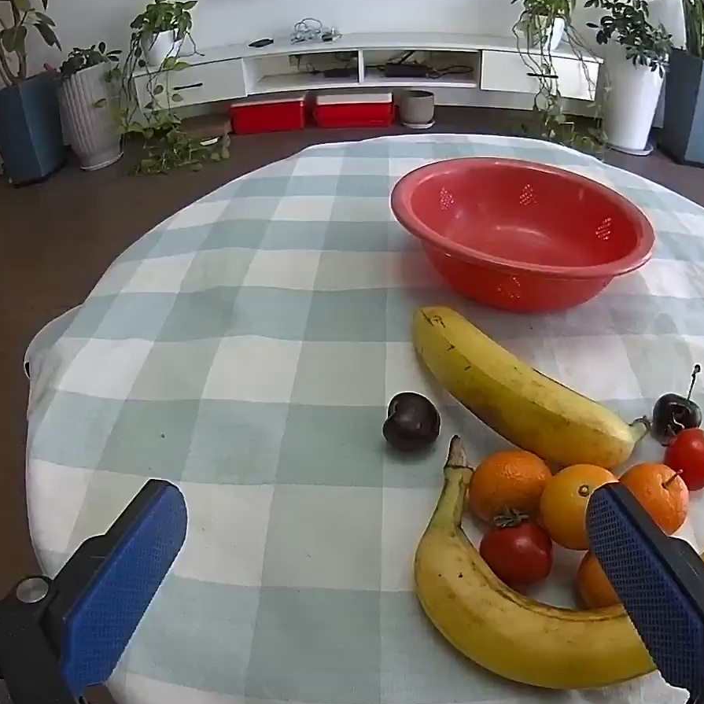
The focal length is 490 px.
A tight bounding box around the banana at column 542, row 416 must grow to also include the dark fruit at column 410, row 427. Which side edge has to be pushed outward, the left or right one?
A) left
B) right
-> A
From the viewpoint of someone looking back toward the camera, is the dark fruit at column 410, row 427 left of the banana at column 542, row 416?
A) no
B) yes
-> A
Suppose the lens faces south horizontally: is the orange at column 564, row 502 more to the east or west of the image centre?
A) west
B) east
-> A
